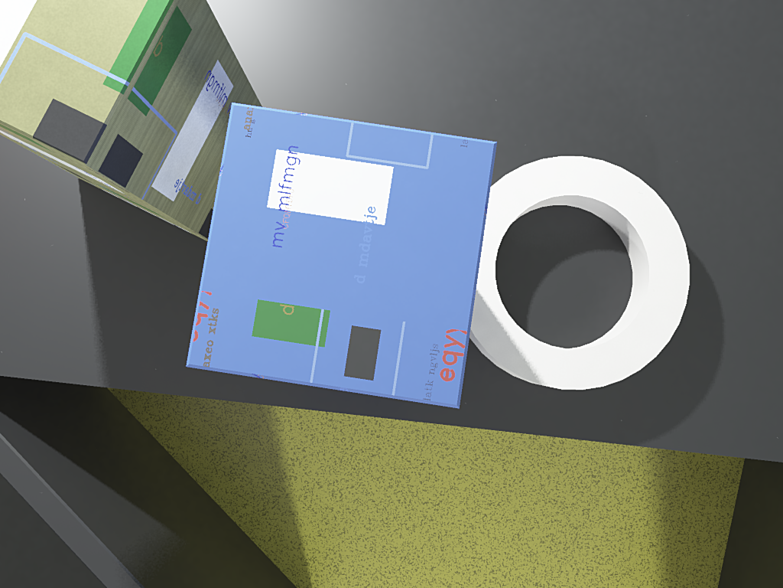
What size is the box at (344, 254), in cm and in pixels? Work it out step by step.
True size ≈ 6.7 cm
Endpoints: (210, 234), (477, 275)
Size in pixels = sqrt((477 - 210)^2 + (275 - 234)^2) = 270 px
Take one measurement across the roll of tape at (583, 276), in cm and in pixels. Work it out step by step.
True size ≈ 11.4 cm
Endpoints: (568, 389), (600, 160)
Size in pixels = sqrt((600 - 568)^2 + (389 - 160)^2) = 231 px
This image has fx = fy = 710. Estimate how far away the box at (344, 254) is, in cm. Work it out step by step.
Distance = focal length * true size / size in pixels = 710 * 6.7 / 270 = 17.6 cm
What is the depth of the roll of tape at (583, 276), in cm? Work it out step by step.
Distance = focal length * true size / size in pixels = 710 * 11.4 / 231 = 35.0 cm
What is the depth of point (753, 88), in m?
0.381
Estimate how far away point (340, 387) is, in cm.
17.3
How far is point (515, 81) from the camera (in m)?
0.381
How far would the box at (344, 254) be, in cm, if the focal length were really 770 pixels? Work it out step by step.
Distance = focal length * true size / size in pixels = 770 * 6.7 / 270 = 19.1 cm
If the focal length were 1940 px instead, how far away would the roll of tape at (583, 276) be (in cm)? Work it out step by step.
Distance = focal length * true size / size in pixels = 1940 * 11.4 / 231 = 95.7 cm
